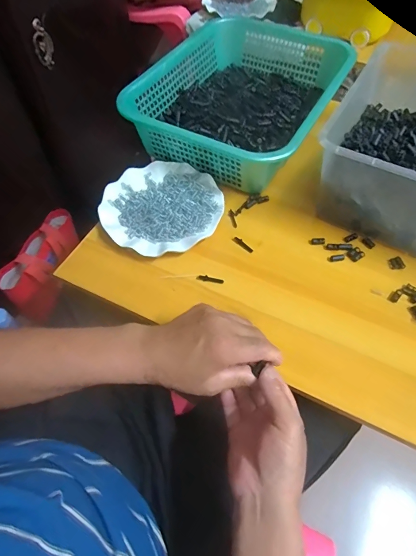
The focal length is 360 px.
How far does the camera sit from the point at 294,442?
1.019 feet

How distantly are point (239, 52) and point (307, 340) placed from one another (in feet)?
2.077

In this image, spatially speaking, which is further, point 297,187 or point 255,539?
point 297,187

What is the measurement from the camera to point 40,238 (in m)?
0.901

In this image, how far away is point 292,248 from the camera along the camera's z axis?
52.4 centimetres

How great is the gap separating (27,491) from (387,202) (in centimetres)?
53.6

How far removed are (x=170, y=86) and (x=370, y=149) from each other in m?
0.369

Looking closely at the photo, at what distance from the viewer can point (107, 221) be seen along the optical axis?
0.525m

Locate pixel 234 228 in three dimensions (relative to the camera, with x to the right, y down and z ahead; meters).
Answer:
(0.041, -0.075, 0.545)

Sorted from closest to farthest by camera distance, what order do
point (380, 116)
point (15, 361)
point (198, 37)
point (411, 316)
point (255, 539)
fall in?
point (255, 539) → point (15, 361) → point (411, 316) → point (380, 116) → point (198, 37)

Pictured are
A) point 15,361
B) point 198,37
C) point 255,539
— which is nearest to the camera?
point 255,539

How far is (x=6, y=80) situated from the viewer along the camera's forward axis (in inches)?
26.64

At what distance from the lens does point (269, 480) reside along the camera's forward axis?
0.988ft

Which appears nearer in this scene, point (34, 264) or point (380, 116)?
point (380, 116)

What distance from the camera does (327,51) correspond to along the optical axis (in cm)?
68.6

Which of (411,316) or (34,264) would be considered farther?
(34,264)

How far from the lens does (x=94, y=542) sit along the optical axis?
0.948 ft

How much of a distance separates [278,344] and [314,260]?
14.1 cm

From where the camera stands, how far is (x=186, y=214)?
20.77 inches

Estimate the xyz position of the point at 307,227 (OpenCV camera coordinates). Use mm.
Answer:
(152, -77, 543)

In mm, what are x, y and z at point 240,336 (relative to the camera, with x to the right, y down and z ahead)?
(31, 55, 337)

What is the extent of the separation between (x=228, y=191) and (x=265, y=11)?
634 millimetres

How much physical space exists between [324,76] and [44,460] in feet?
2.576
